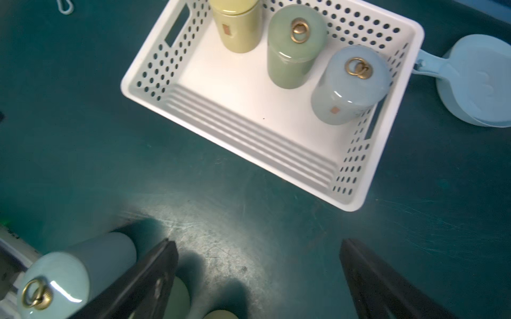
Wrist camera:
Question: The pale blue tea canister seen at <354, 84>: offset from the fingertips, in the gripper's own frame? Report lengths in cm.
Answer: 11.8 to the right / 5.8 up / 17.7 forward

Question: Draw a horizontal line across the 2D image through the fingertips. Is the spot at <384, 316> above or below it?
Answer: below

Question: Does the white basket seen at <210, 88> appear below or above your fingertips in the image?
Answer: above

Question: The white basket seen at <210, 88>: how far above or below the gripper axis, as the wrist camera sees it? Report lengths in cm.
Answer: 4.0 up

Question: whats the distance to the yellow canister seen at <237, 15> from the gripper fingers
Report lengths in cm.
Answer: 27.9

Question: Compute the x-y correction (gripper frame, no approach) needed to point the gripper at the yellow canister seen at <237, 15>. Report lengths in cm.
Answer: 3.3 to the left / 13.6 up

